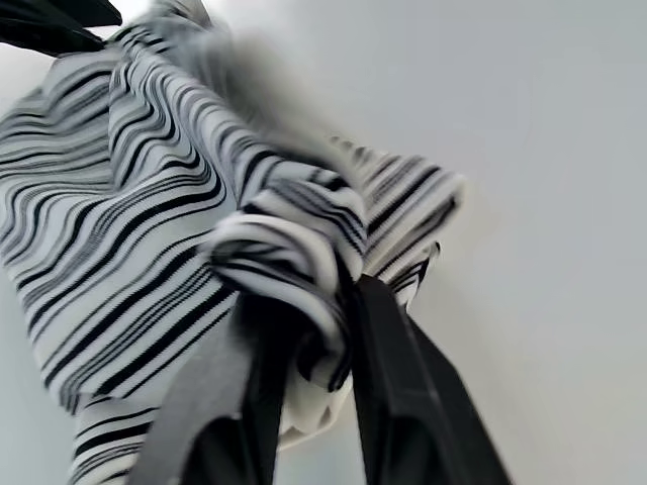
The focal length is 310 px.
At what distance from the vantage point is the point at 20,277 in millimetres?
153

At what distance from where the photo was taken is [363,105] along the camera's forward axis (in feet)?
0.576

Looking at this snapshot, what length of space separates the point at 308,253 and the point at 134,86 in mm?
183

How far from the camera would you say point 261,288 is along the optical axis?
6.6 cm

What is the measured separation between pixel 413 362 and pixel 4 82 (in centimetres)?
44.2

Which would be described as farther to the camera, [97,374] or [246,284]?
[97,374]

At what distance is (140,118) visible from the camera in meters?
0.176

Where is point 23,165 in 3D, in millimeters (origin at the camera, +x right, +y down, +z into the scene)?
(-182, -58, 185)

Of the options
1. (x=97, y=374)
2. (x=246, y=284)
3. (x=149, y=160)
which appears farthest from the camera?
(x=149, y=160)

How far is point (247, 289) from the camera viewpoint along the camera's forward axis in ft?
0.219

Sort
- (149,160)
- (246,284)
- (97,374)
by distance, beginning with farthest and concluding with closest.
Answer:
(149,160), (97,374), (246,284)

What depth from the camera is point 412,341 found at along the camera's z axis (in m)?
0.063

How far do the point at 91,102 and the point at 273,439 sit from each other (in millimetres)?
227

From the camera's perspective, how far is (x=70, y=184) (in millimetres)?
176

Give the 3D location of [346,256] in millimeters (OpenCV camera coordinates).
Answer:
(6, -1, 74)

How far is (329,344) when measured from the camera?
0.227ft

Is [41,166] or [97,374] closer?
[97,374]

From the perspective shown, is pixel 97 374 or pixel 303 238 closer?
pixel 303 238

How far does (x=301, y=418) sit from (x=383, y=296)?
43mm

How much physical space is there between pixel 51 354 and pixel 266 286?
0.125 metres

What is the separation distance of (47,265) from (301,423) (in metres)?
0.153

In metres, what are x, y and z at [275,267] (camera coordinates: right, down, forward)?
(-0.010, 0.002, 0.067)

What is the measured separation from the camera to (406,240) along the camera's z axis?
0.114m
